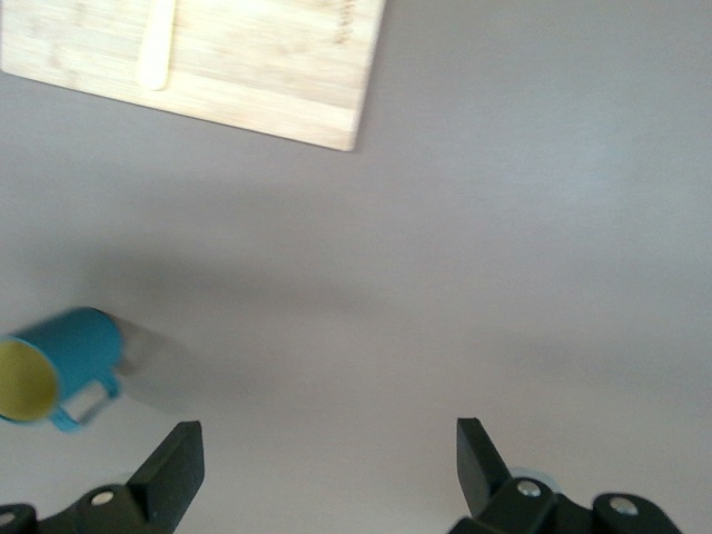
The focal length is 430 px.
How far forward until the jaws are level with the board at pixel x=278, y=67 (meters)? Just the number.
0.244
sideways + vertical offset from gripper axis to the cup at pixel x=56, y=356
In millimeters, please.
left by 252, then down by 41
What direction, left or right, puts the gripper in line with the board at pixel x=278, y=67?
left
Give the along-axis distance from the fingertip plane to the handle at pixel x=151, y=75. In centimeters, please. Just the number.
25.4
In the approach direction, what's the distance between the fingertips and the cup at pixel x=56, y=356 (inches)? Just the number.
8.2
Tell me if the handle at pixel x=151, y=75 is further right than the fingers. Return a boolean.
False
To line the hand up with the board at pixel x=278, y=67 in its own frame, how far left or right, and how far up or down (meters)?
left by 0.058, then up by 0.212
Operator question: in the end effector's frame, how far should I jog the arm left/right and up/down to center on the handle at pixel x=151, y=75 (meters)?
left by 0.176, then up by 0.209
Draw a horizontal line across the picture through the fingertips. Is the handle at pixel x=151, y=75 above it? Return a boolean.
True
